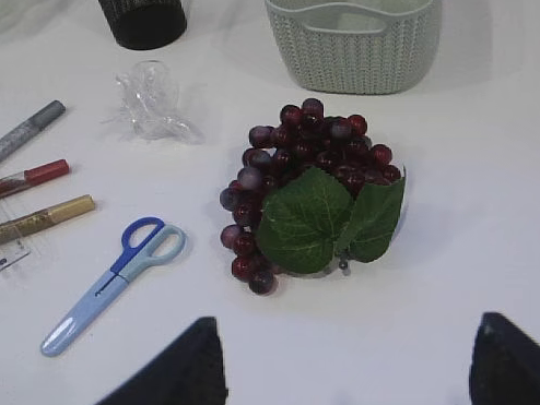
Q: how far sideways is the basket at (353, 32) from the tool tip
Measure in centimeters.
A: right: 1.4 cm
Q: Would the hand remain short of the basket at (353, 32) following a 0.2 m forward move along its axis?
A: yes
